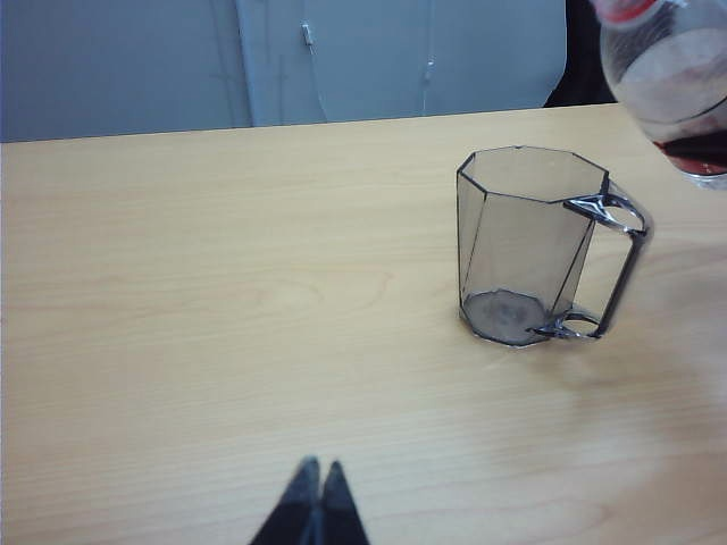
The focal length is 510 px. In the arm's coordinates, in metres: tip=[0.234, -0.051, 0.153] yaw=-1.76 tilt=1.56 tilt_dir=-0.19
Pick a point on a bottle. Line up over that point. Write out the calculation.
Bottle: at (662, 45)
Going straight down, the gripper lands: below the picture
Gap right in the picture ≈ 0.156 m
Gap up in the picture ≈ 0.222 m
Picture right, in the arm's axes = (cos(yaw), sin(yaw)) = (cos(-1.76), sin(-1.76)) = (-0.188, -0.982)
Picture up, in the arm's axes = (-sin(yaw), cos(yaw)) = (0.982, -0.188)
Move = gap right * picture right + gap up * picture up = 0.156 * (-0.188, -0.982) + 0.222 * (0.982, -0.188) = (0.189, -0.195) m
New position = tip + move = (0.234, -0.051) + (0.189, -0.195) = (0.423, -0.246) m
Length of the move = sqrt(0.189^2 + (-0.195)^2) = 0.272 m
Already lined up (within 0.02 m)? 0.272 >= 0.02, so no
